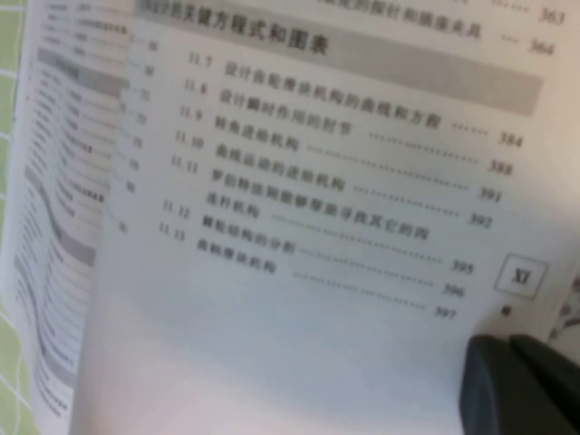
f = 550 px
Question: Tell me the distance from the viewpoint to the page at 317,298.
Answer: 12.9 centimetres

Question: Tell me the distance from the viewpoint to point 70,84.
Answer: 22.2 centimetres

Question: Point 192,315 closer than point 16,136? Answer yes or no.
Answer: yes

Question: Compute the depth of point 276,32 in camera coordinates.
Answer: 11.9 centimetres

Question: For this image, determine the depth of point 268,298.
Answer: 13.2 centimetres

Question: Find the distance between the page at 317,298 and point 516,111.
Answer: 5.9 centimetres

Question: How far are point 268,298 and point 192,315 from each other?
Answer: 2.1 centimetres

